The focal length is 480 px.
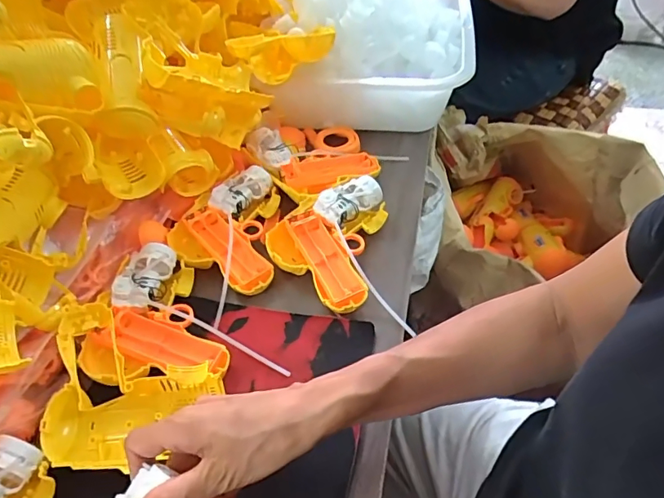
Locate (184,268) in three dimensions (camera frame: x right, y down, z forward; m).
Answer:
(-0.145, 0.019, 0.475)

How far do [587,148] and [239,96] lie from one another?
58.0 centimetres

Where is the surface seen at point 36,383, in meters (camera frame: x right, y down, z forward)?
(-0.243, 0.111, 0.396)

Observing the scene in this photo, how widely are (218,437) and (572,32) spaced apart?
0.93 meters

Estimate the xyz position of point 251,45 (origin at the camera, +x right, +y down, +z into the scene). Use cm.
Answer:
(-8.5, -21.5, 50.9)

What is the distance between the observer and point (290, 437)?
0.28 m

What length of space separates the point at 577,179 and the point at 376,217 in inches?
19.85

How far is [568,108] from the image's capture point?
3.513 feet

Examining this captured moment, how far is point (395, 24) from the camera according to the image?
63.6 centimetres

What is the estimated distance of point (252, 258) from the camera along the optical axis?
47.6 centimetres

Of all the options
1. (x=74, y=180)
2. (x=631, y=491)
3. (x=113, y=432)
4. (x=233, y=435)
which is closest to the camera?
(x=631, y=491)

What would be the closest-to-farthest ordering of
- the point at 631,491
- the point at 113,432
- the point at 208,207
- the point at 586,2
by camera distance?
the point at 631,491 → the point at 113,432 → the point at 208,207 → the point at 586,2

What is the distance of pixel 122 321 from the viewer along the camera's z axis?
42.2 cm

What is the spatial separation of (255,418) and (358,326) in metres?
0.16

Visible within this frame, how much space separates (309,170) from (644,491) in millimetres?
431

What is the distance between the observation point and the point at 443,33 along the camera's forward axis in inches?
25.16

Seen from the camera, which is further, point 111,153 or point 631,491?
point 111,153

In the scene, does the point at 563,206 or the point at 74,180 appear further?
the point at 563,206

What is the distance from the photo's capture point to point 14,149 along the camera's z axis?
334 millimetres

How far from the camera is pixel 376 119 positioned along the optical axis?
2.041 ft

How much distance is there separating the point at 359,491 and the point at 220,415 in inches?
4.77

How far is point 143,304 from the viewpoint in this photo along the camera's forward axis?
43.2cm

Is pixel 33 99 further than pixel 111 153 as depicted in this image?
No
